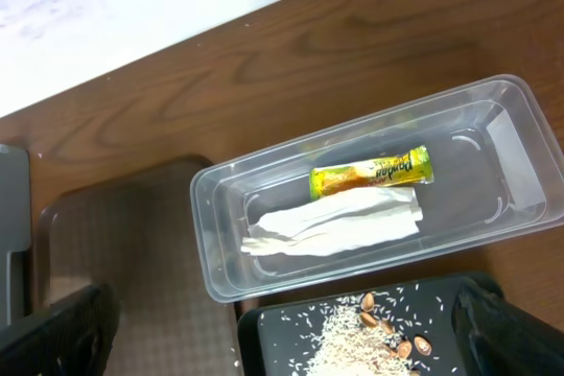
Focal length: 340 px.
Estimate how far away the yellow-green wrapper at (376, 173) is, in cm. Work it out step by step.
True span ~ 12.9 cm
Endpoints: (310, 187), (429, 163)
Apparent span = sqrt((429 - 310)**2 + (187 - 163)**2) = 121 px
Distance = focal length * true span / apparent span = 340 * 12.9 / 121 = 36.2 cm
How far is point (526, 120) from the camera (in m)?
0.28
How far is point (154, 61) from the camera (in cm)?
51.2
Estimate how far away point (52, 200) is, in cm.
52.2
